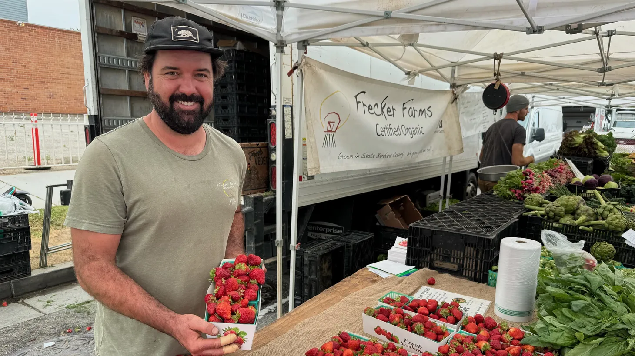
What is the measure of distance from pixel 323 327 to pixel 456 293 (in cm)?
93

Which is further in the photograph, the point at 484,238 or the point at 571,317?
the point at 484,238

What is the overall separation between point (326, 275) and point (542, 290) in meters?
2.37

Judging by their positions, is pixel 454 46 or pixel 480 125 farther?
pixel 480 125

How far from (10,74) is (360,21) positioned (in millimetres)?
19108

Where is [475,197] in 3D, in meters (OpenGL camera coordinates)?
(1.60, -0.20, -3.99)

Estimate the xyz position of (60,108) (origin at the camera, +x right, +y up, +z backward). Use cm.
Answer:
(-1142, 311, -1748)

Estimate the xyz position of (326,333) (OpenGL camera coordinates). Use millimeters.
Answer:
(45, -783, -1977)

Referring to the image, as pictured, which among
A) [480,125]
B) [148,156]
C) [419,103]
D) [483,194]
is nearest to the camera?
[148,156]

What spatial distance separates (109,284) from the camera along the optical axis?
1.42m

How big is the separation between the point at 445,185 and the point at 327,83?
5.85m

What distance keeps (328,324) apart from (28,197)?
20.8 ft

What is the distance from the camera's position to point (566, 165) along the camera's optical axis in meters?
4.72

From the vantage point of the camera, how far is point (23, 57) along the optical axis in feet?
54.0

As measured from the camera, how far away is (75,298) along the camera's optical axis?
4.57 m

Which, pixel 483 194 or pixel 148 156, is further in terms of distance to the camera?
pixel 483 194

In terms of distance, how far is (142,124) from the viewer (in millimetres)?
1635

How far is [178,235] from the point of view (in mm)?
1603

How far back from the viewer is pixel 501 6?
7.97 ft

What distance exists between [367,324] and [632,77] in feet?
18.8

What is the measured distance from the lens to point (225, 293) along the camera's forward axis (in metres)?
1.47

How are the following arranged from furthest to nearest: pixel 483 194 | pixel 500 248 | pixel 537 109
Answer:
1. pixel 537 109
2. pixel 483 194
3. pixel 500 248

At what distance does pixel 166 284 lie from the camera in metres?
1.62
